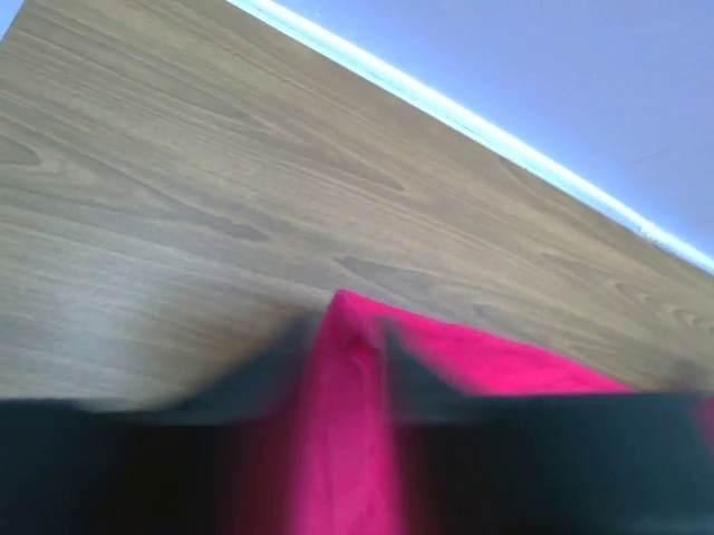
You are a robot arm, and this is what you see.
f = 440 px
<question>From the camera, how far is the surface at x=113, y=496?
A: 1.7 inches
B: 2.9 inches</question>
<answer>B</answer>
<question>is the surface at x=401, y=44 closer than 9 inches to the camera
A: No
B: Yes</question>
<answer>A</answer>
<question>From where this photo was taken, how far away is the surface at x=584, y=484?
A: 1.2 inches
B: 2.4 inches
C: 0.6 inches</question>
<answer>B</answer>
